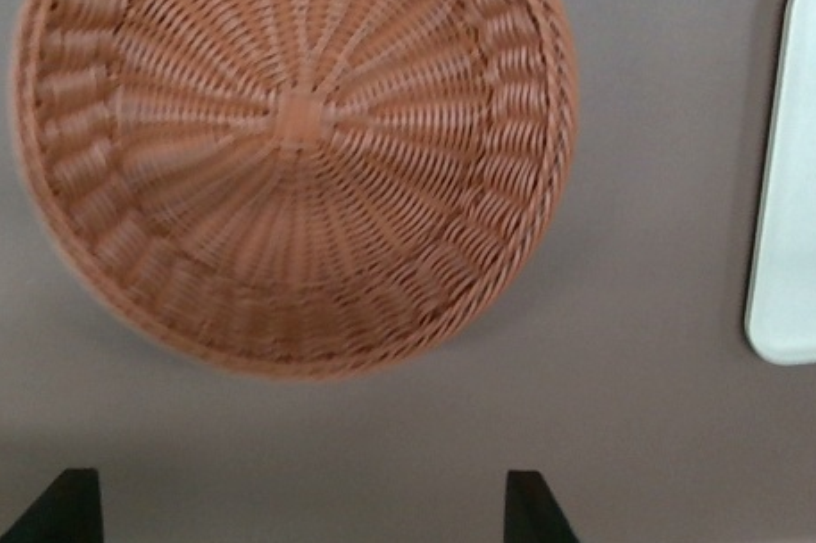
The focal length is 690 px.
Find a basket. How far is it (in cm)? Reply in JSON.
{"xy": [297, 81], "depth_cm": 39.5}
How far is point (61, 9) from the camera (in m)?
0.344
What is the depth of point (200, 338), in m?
0.403
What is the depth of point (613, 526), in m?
0.522
